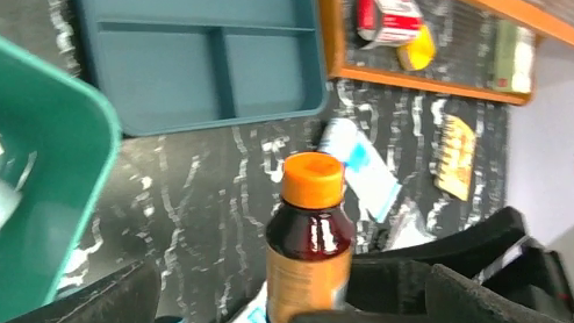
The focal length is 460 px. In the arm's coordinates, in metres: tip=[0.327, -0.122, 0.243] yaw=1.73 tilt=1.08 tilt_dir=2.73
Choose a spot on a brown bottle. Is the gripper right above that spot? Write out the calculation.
Brown bottle: at (309, 249)
Where the gripper would land: (60, 230)
Error right in the image ≈ 0.051 m
Error up in the image ≈ -0.001 m
Image right, in the arm's axes = (cos(yaw), sin(yaw)) = (cos(1.73), sin(1.73)) = (-0.159, 0.987)
Image up, in the arm's axes = (-sin(yaw), cos(yaw)) = (-0.987, -0.159)
Move = error right × image right + error up × image up = 0.051 × (-0.159, 0.987) + (-0.001) × (-0.987, -0.159) = (-0.007, 0.050) m
Target = tip + move = (0.327, -0.122) + (-0.007, 0.050) = (0.320, -0.072) m
Distance to move = √((-0.007)² + 0.050²) = 0.050 m
Lined up (within 0.02 m)? 0.050 ≥ 0.02, so no
